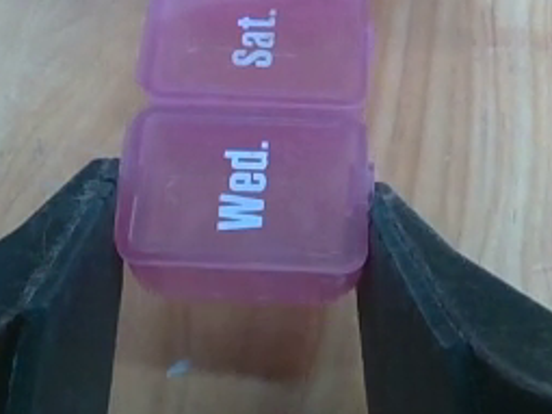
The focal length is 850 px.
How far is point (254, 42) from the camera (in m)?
0.145
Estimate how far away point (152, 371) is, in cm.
15.3
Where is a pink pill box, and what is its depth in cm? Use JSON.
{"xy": [243, 207], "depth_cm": 12.8}
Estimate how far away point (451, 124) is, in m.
0.178
